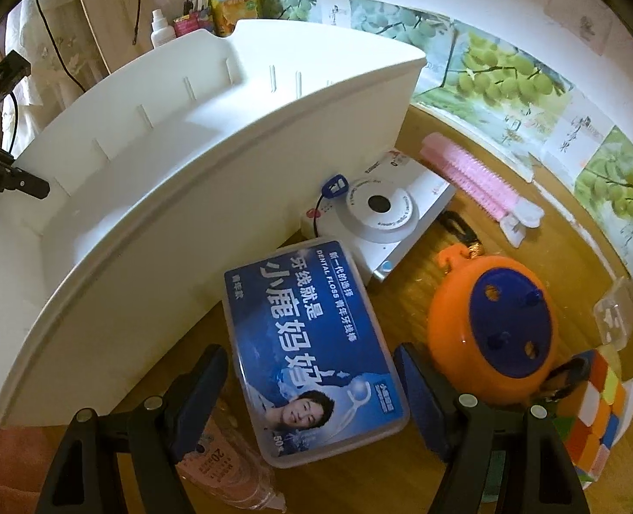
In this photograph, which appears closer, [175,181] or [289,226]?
[175,181]

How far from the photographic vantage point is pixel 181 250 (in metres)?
0.083

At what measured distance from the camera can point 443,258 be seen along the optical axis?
0.131 meters

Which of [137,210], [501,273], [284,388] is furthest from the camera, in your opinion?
[501,273]

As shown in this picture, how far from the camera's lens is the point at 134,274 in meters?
0.070

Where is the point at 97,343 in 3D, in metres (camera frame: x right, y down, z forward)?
(-0.079, 0.029, 0.068)

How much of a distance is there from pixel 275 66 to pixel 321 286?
0.208 meters

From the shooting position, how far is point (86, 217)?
6.33 inches

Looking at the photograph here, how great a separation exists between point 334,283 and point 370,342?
2.8 cm

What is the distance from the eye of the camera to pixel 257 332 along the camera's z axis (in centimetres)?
9.8

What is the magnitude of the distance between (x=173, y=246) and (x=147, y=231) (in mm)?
14

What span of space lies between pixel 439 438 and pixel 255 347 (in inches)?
2.84

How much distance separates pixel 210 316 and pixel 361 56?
18.6 centimetres

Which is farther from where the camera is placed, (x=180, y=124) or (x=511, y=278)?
(x=180, y=124)

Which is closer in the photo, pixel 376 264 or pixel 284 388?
pixel 284 388

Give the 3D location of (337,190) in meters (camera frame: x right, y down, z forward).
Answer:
(0.011, -0.035, 0.135)

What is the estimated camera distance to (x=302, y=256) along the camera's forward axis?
11.5 cm

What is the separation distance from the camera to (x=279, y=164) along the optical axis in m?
0.097

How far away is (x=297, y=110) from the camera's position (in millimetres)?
82

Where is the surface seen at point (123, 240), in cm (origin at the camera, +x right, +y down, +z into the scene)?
(-5.3, -0.6, 6.0)

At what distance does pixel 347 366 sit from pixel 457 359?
0.161 feet

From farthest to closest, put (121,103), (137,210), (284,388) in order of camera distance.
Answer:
(121,103), (284,388), (137,210)

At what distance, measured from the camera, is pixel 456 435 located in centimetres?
5.5
